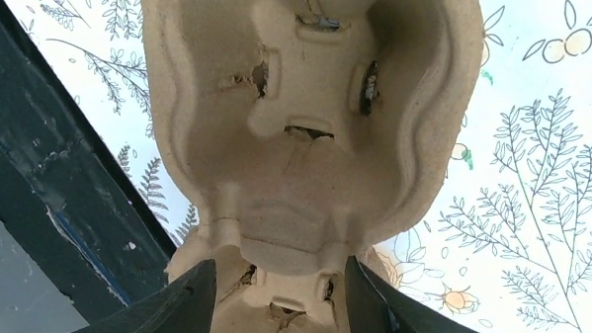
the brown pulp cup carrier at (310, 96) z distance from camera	0.163 m
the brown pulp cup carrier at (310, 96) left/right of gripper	Right
